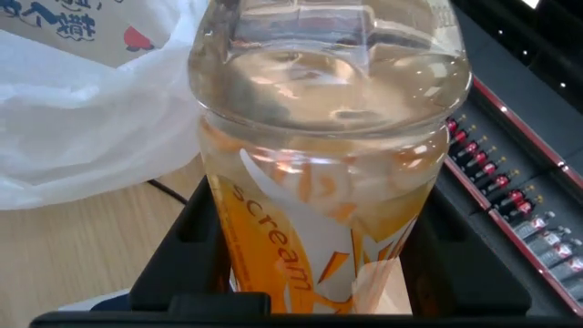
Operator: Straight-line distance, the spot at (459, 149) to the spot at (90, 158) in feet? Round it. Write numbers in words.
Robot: Six feet.
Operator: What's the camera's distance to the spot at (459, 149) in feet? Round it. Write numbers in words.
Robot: Five feet.
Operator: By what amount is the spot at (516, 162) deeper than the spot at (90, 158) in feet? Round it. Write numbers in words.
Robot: Four feet.
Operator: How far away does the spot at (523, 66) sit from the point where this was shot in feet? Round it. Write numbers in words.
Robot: Five feet.
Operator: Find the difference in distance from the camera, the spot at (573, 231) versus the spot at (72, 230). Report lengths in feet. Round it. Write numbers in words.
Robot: Four feet.
